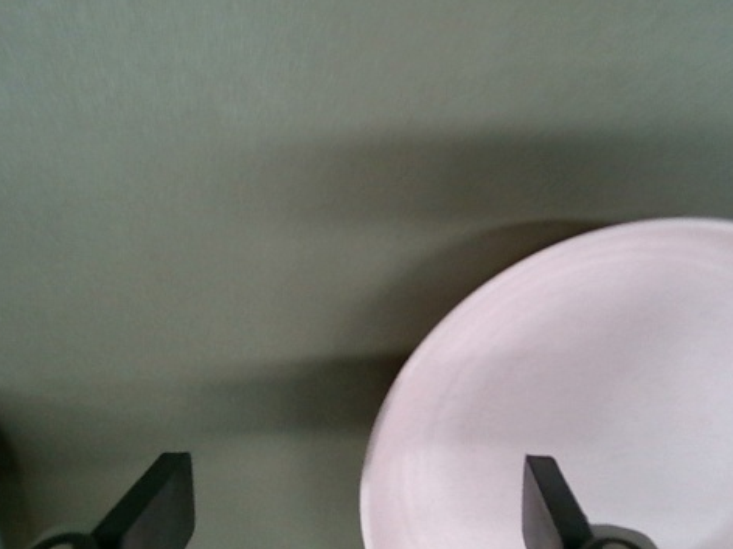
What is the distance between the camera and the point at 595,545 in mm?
107

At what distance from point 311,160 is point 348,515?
5.38 inches

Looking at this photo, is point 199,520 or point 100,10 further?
point 199,520

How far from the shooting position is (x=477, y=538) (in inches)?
9.24

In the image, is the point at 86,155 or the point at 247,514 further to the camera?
the point at 247,514

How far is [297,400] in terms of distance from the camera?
222mm

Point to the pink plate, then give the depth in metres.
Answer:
[639,417], 0.223 metres

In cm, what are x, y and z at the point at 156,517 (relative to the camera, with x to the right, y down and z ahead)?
(-4.5, 5.2, 13.2)

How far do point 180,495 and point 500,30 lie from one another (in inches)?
6.42

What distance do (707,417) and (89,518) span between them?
0.240 metres

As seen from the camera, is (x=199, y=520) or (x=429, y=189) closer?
(x=429, y=189)

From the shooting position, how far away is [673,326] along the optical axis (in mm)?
213

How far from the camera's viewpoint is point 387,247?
0.680ft

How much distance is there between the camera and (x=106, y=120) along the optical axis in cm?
19.6

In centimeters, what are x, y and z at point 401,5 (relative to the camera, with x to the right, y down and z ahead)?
(1.1, -8.5, 18.7)

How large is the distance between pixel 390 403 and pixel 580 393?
0.074 metres

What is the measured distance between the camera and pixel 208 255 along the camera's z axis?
0.208 m

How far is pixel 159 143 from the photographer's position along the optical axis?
0.650 feet
